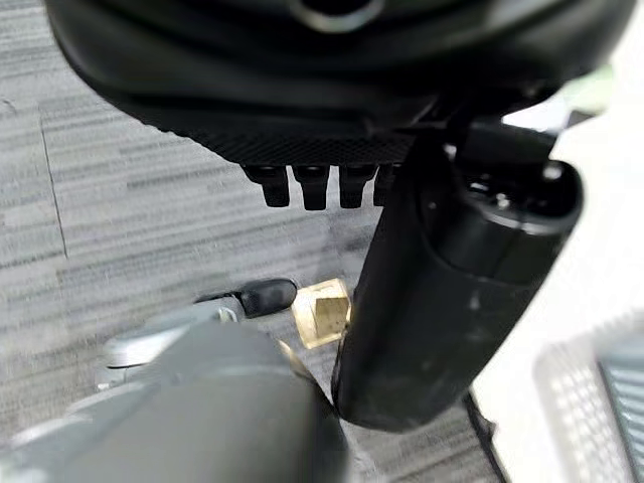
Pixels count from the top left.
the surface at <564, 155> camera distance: 32 cm
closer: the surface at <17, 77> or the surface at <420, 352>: The surface at <420, 352>
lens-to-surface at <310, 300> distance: 62 cm
